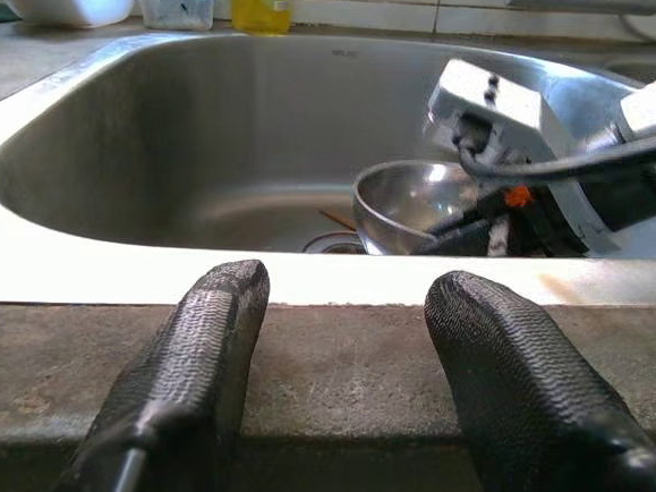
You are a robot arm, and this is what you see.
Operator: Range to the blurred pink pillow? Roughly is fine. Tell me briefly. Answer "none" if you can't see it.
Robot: none
Operator: How far away from the viewer does the point at (28, 138) sit? Roughly is fine. Tell me briefly.
Robot: Somewhere near 22 cm.
Operator: How far does the thin brown stick lie from the point of view of this shot? Roughly is fine. Tell me briefly. Answer "none" if you can't see it.
Robot: Maybe 55 cm.
